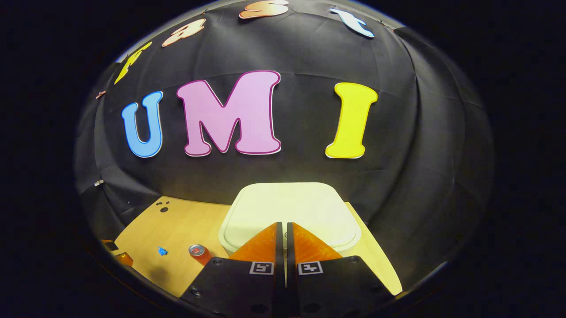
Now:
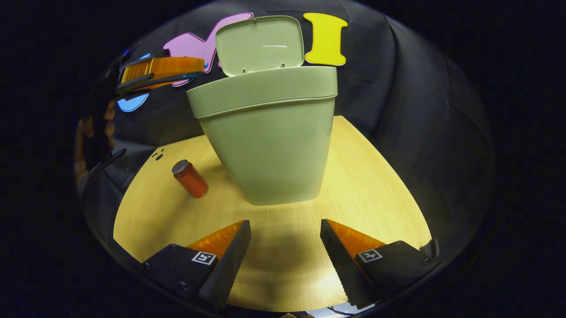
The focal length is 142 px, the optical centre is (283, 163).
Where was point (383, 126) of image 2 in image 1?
[387, 207]
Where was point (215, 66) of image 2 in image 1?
[233, 147]
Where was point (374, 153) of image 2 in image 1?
[373, 245]
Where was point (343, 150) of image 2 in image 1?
hidden
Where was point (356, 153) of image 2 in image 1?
[357, 247]
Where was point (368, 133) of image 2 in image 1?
[371, 213]
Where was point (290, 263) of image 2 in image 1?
out of view
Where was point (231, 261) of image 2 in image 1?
on the gripper
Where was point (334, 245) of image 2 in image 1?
on the gripper
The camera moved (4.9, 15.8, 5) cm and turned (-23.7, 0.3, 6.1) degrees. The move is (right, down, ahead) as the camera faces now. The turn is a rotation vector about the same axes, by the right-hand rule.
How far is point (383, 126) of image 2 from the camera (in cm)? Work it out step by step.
Match in image 1: (387, 207)
Lens distortion: too large to triangulate
Estimated depth ≈ 52.1 cm
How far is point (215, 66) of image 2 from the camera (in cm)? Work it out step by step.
Match in image 1: (233, 147)
Lens distortion: too large to triangulate
Estimated depth ≈ 32.7 cm
